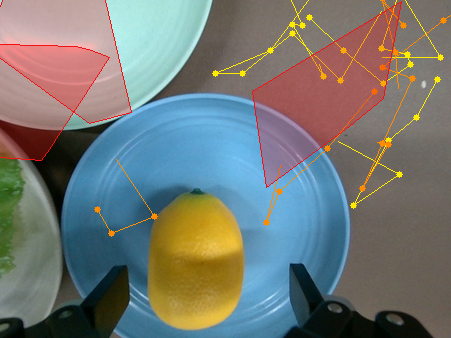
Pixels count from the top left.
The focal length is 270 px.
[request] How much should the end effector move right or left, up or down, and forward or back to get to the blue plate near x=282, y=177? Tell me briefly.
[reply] 2.0 inches to the right, 2.0 inches up and 1.3 inches forward in the hand's frame.
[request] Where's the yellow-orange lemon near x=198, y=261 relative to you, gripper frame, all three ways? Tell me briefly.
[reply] Looks like 0.2 inches to the left, 0.4 inches up and 0.5 inches back.
